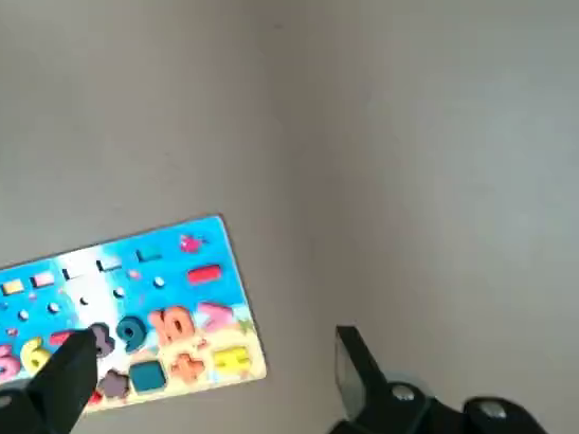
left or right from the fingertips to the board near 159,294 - Left
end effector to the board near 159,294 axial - 25.5 centimeters
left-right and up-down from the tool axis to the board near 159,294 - Left 7.7 centimeters, then down 8.7 centimeters
